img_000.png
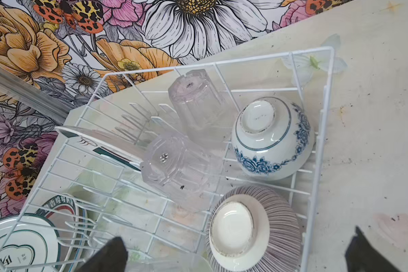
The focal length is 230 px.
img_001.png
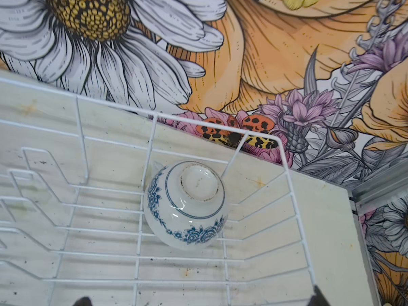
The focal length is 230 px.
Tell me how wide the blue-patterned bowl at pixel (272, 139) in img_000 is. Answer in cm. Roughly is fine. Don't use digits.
ten centimetres
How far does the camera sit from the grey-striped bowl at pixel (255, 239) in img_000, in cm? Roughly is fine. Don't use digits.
twenty-two centimetres
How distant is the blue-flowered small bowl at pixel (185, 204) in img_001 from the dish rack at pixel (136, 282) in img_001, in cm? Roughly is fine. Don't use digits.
eleven centimetres
